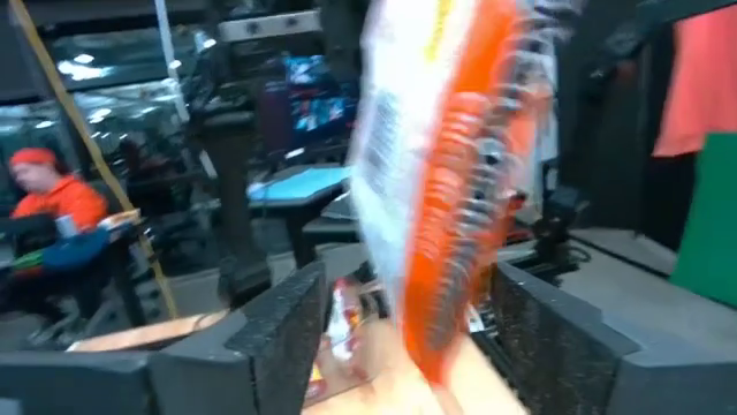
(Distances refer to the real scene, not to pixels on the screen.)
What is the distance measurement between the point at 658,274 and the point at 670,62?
1258mm

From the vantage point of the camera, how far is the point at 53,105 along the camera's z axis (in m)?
2.712

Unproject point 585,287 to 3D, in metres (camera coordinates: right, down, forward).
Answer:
(1.232, 0.440, 2.135)

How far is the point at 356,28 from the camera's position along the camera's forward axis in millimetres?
195

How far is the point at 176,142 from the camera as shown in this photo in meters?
3.234

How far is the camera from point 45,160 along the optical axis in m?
2.026

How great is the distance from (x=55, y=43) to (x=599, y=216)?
4.307 m

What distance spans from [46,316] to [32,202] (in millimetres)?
742

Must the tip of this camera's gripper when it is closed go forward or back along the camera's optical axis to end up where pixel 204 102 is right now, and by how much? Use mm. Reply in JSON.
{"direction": "forward", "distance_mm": 394}

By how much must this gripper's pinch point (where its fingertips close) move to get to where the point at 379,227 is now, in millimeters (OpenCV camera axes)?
(-8, -13, 20)

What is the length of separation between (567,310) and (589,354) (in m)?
0.011

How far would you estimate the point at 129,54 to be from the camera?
301.4 cm

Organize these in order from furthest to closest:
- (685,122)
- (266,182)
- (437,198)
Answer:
(685,122)
(266,182)
(437,198)

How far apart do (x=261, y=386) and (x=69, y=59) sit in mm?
3839

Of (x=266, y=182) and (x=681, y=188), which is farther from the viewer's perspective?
(x=681, y=188)

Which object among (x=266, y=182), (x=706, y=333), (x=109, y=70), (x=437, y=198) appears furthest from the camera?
(x=109, y=70)

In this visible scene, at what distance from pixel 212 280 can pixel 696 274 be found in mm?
3221

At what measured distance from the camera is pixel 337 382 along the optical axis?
0.524 meters

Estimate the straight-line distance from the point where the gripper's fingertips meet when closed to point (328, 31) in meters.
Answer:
0.149

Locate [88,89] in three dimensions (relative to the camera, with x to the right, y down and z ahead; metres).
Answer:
(-2.264, -0.971, 2.939)

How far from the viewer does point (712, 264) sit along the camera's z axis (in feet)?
6.076

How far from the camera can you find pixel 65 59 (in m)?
2.853

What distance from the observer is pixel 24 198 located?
1983mm

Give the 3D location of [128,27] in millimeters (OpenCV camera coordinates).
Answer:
(-1950, -1473, 2951)

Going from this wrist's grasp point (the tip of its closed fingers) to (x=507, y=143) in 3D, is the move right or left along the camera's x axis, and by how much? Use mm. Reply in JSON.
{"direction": "right", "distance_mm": 23}

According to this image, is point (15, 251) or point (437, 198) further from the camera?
point (15, 251)

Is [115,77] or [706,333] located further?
[115,77]
